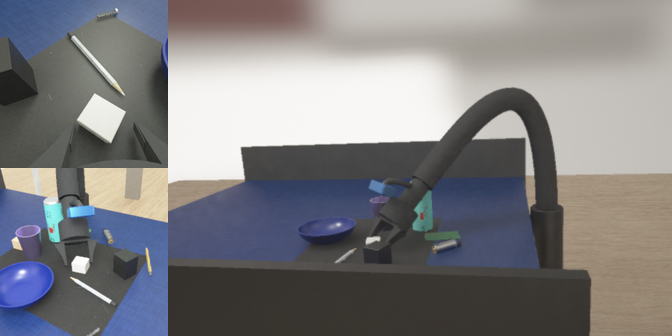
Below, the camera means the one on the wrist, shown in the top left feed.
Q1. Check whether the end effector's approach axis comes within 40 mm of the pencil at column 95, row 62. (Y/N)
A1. N

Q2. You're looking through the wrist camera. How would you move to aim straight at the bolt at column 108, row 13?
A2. right: 18 mm, then up: 136 mm

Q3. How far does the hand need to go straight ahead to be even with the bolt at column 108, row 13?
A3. 155 mm

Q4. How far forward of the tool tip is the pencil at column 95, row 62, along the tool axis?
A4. 64 mm

